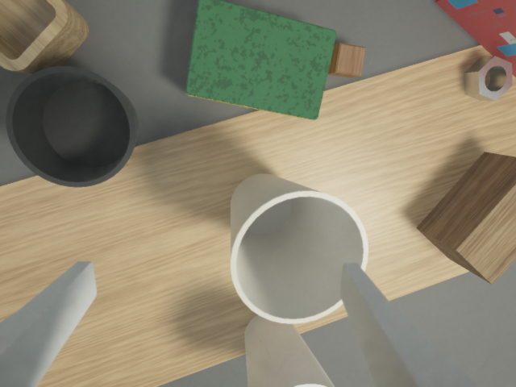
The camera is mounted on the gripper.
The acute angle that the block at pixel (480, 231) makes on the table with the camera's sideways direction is 49 degrees.
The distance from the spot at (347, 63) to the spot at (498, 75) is 14.6cm.
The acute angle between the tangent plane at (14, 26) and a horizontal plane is 0 degrees.
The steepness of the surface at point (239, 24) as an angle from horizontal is 0 degrees.
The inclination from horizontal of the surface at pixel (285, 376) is 84 degrees.
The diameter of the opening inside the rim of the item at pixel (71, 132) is 6.8cm.
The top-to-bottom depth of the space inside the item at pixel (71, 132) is 3.8cm.
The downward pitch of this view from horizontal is 72 degrees.
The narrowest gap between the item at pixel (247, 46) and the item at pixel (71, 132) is 3.7cm.
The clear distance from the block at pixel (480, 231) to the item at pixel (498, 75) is 4.8cm.
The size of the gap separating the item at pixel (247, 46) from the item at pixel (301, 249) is 4.7cm.
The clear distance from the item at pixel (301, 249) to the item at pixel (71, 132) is 7.7cm.
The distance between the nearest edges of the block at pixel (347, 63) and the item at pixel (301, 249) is 9.0cm.
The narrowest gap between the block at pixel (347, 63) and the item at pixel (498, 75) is 10.4cm.
